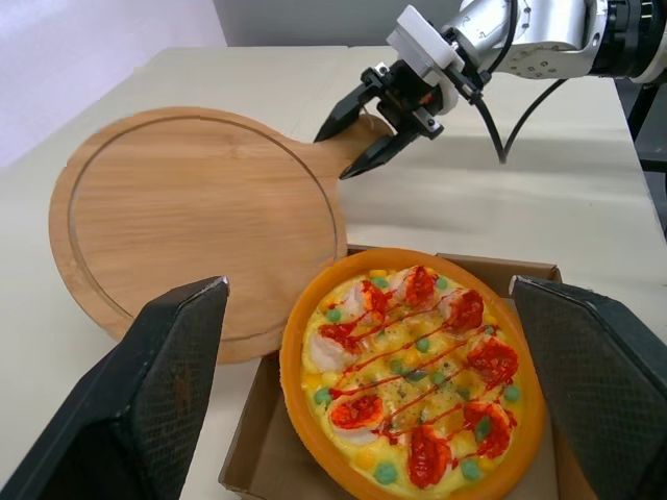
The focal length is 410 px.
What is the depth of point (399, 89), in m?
0.321
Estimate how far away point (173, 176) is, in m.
0.276
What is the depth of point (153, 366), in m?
0.062
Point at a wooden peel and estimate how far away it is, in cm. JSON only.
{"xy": [177, 197], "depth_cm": 27.3}
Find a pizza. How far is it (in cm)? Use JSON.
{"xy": [411, 370], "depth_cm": 25.7}
